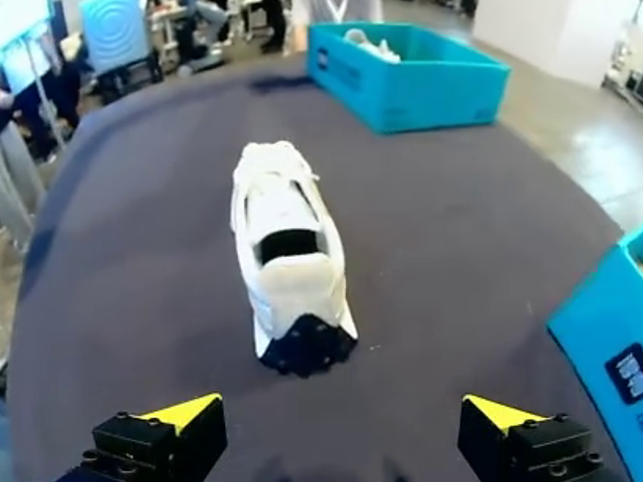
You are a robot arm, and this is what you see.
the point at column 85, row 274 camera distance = 359 millimeters
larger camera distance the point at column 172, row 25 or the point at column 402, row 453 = the point at column 172, row 25
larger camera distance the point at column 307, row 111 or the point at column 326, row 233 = the point at column 307, row 111
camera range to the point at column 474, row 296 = 329 millimeters
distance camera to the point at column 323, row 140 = 541 millimeters
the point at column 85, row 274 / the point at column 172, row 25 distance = 4643 millimeters
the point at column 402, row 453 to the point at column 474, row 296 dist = 186 millimeters
